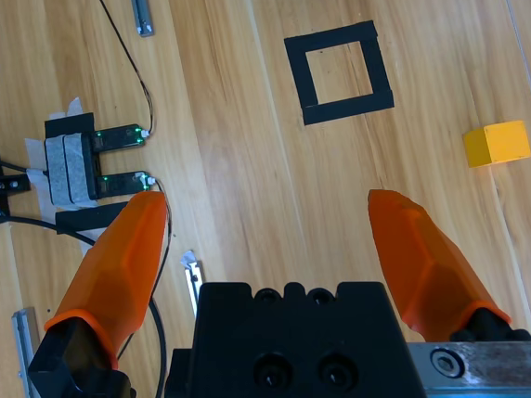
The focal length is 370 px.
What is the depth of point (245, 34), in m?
0.409
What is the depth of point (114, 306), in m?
0.098
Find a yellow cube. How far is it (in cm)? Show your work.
Location: (496, 143)
Opposite edges: (493, 124), (500, 161)
Size in pixels = √((500 - 493)² + (161 - 124)²) = 38 px
Physical size ≈ 3.8 cm
Distance from the camera = focal length · physical size / size in pixels = 370 · 3.8 / 38 = 37.0 cm
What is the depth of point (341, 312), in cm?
7.5
